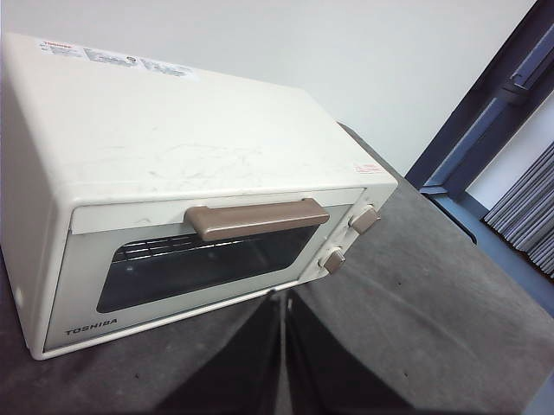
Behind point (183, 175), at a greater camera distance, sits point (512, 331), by 45.4 cm.
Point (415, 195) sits 102.5 cm from the camera.
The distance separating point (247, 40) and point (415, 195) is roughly 56.8 cm.
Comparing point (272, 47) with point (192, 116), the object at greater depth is point (272, 47).
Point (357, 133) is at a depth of 130.7 cm.
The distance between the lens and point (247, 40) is 78.9 cm.
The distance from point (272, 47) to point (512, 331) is 73.6 cm.
